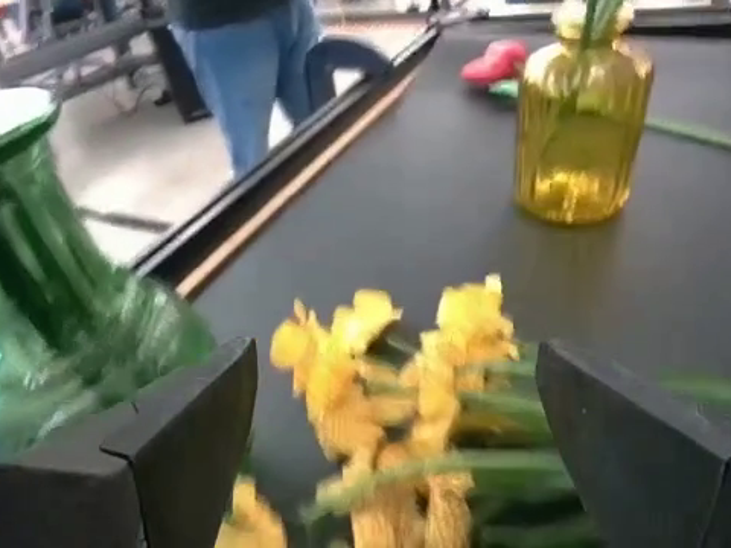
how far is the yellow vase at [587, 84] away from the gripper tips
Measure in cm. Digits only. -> 19.2
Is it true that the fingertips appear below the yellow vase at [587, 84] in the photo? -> yes
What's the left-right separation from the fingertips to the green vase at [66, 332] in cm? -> 7.6 left
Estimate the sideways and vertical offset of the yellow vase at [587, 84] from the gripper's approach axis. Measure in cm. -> 9.8 right, 6.3 up
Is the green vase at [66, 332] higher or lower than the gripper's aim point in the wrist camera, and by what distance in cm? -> 0.6 up
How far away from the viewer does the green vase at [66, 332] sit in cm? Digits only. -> 11.0
